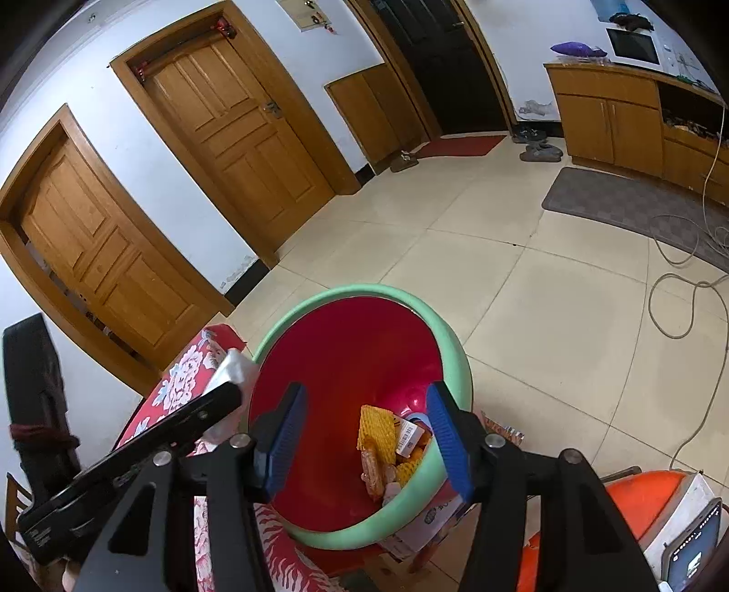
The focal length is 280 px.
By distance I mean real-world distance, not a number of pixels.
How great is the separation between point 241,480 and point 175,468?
0.079ft

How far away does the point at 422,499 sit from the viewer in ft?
0.45

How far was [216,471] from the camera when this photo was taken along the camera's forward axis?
62mm

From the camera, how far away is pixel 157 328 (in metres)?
1.69

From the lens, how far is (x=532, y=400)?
586mm

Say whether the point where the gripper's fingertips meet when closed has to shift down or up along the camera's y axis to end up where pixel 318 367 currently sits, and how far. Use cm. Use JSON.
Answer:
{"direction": "down", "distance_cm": 2.7}

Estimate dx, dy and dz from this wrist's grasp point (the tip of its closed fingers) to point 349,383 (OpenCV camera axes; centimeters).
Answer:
(-2.3, 5.5, 25.0)

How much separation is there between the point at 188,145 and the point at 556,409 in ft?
7.24

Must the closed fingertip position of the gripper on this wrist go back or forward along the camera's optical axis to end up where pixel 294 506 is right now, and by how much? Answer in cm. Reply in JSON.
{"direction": "forward", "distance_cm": 9.8}

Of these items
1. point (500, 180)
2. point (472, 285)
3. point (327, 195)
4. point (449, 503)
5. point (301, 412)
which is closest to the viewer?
point (301, 412)

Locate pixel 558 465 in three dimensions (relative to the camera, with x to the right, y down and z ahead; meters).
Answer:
(0.060, 0.046, 0.062)

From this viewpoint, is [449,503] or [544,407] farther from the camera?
[544,407]

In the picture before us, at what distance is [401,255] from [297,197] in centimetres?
125.9

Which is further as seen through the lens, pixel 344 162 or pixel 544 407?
pixel 344 162

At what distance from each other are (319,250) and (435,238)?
775mm

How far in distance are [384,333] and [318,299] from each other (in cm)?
8.2

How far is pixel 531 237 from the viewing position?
0.91m

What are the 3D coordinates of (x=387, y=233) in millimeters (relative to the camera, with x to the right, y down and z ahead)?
(115, -434, 1417)

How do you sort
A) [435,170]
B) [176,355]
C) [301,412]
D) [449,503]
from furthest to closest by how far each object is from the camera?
[176,355] > [435,170] > [449,503] > [301,412]

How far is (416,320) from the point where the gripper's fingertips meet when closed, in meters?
0.13

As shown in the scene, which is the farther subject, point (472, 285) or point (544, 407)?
point (472, 285)

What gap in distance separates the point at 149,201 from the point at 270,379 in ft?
5.43

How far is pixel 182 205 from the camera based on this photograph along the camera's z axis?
4.397 ft

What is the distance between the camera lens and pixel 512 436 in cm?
33.9

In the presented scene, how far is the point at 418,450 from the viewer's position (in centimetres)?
36.0

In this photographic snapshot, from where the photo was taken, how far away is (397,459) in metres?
0.34

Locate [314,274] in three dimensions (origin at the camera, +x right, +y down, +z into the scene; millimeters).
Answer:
(-282, -232, 1514)
